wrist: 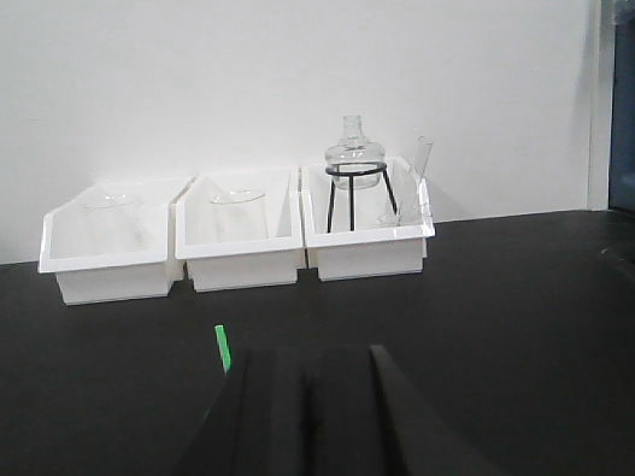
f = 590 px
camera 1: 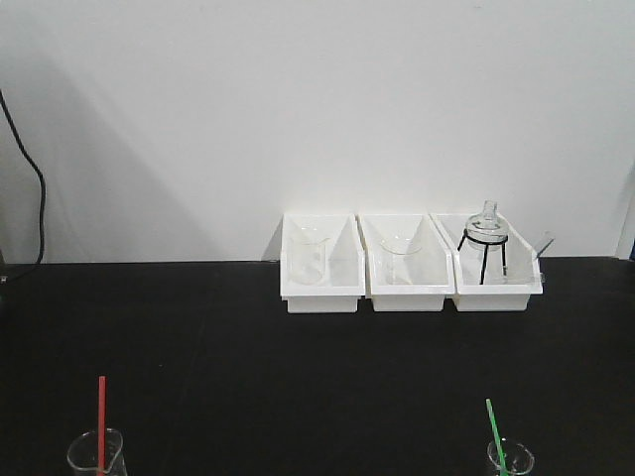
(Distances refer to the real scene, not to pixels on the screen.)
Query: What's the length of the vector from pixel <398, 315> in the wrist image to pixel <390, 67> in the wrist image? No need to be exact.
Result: 413 mm
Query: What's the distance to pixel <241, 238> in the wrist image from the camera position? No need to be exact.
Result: 792 mm
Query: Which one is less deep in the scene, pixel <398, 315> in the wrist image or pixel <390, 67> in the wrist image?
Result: pixel <398, 315> in the wrist image
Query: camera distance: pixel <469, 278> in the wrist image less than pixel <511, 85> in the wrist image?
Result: yes
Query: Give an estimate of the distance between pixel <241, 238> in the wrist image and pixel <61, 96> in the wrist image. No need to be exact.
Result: 359 mm
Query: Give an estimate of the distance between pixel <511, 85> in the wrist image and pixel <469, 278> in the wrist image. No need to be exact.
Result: 345 mm
